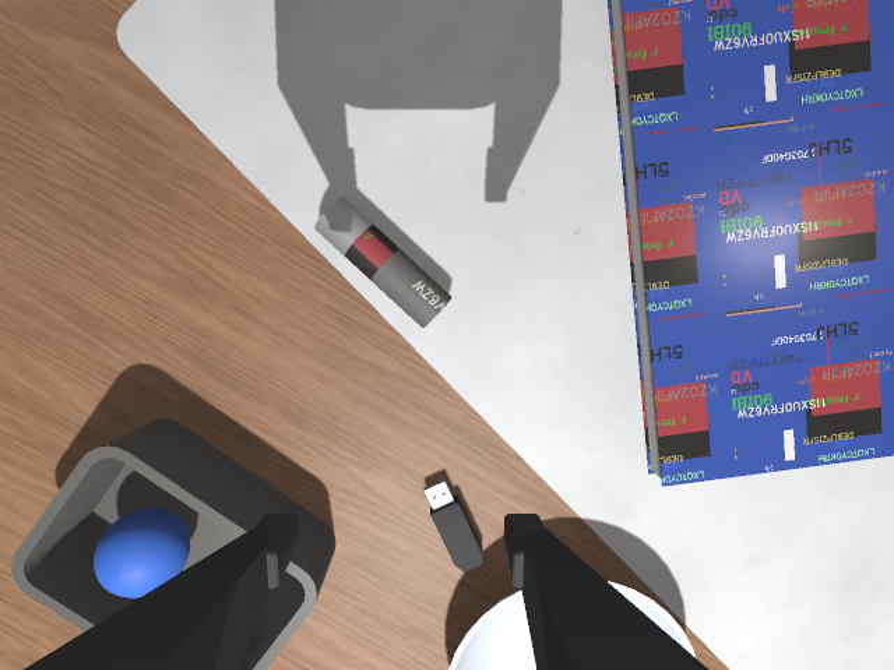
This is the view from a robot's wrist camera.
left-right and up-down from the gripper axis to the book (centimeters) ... right by 16, up by 8
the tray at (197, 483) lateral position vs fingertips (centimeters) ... left by 10
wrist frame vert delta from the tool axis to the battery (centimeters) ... up by 7
